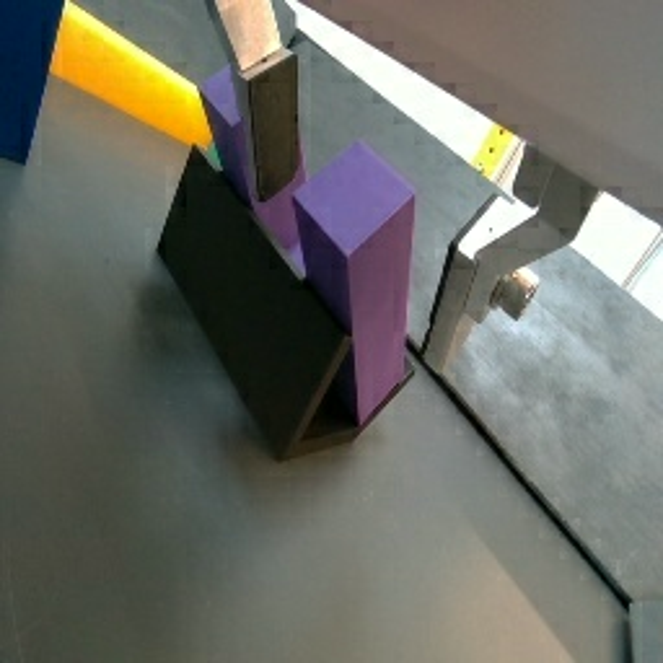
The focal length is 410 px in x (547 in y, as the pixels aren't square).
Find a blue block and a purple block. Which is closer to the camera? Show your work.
Blue block: at (29, 29), depth: about 17.4 cm
Purple block: at (356, 218), depth: about 13.1 cm
Depths: 13.1 < 17.4
Answer: purple block
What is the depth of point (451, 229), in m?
0.438
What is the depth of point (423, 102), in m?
0.580
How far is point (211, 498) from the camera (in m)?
0.131
